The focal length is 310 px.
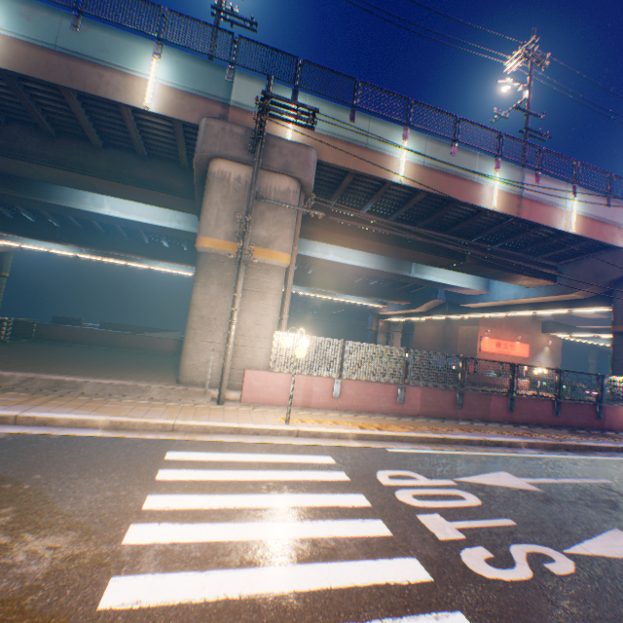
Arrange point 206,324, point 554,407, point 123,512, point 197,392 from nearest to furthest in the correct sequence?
point 123,512 < point 197,392 < point 206,324 < point 554,407

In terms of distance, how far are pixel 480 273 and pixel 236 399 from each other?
17842 mm

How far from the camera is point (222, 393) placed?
28.7ft

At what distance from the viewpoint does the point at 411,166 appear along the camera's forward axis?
13.7m

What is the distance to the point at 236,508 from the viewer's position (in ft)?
13.7

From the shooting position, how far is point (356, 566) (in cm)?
338

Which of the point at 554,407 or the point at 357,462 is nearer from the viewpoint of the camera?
the point at 357,462

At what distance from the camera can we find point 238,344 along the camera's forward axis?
10672mm

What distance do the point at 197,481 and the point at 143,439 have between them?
2.06 meters

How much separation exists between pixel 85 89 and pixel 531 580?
1608cm

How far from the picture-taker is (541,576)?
360cm

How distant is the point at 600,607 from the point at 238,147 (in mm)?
12909

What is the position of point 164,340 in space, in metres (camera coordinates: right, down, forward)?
(-8.71, 1.71, 18.52)

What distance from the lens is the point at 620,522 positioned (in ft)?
17.2

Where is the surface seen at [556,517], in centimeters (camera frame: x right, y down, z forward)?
(402, 338, 512)

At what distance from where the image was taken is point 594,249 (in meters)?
18.2

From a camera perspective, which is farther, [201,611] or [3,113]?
[3,113]

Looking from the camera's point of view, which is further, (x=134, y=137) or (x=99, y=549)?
(x=134, y=137)

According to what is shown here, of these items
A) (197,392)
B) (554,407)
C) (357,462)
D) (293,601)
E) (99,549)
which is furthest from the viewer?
(554,407)

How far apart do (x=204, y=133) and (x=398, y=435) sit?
1135 cm

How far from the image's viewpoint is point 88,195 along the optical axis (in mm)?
18094

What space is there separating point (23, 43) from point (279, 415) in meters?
14.3

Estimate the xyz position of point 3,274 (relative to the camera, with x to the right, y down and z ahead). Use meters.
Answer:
(-34.06, -4.04, 34.44)
